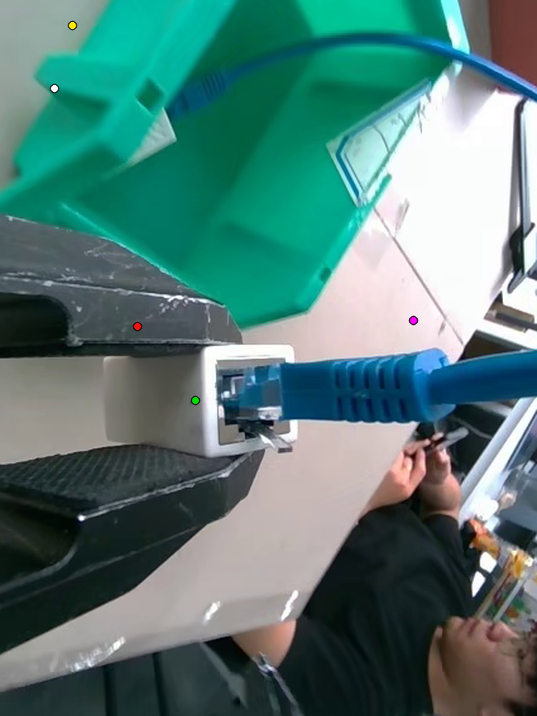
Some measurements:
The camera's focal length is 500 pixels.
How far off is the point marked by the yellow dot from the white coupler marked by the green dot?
In the real scene, the white coupler marked by the green dot and the point marked by the yellow dot are separated by 6.8 inches, point to point.
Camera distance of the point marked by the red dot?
Relative to the camera, the point marked by the red dot sits at a depth of 2.5 inches.
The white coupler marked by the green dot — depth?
Relative to the camera, the white coupler marked by the green dot sits at a depth of 3.2 inches.
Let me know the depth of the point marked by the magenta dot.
The estimated depth of the point marked by the magenta dot from the camera is 19.9 inches.
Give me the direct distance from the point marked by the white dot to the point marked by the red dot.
The distance of the point marked by the white dot from the point marked by the red dot is about 6.0 inches.
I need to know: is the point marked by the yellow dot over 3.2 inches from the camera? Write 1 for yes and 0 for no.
1
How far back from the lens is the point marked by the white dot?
The camera sees the point marked by the white dot at a depth of 6.8 inches.
